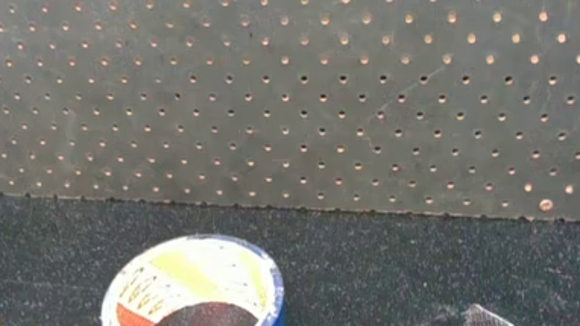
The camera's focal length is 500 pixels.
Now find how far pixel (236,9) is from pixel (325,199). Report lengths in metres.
~0.153 m
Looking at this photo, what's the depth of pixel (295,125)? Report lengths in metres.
0.356 m from the camera.
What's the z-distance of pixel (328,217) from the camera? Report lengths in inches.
That's 14.9 in.
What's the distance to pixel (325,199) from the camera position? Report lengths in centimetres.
Pixel (325,199) sits about 38.1 cm away.
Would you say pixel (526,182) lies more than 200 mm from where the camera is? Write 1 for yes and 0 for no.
1
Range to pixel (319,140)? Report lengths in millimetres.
359 mm from the camera.
